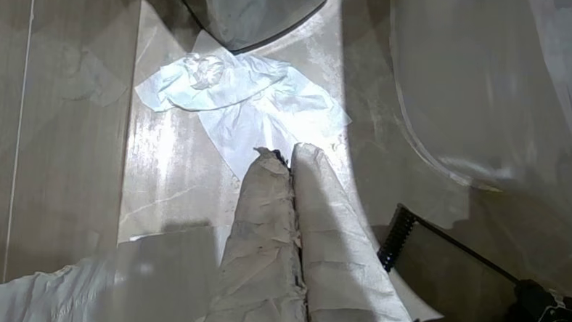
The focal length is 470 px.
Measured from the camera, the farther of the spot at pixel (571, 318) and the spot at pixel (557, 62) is the spot at pixel (571, 318).
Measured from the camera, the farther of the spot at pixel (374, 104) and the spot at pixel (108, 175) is the spot at pixel (374, 104).
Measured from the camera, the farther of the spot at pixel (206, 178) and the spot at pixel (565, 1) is the spot at pixel (206, 178).
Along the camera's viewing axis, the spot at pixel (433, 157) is 64cm out.
